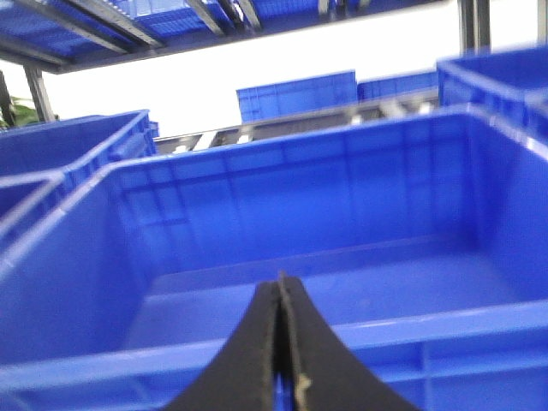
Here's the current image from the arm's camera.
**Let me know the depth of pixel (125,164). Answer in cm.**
49.9 cm

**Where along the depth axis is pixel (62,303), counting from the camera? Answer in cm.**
36.9 cm

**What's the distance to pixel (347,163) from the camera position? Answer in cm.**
48.4 cm

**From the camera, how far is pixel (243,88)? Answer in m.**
1.510 m

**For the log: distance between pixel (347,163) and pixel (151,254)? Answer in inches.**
10.7 in

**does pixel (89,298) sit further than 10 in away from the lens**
Yes

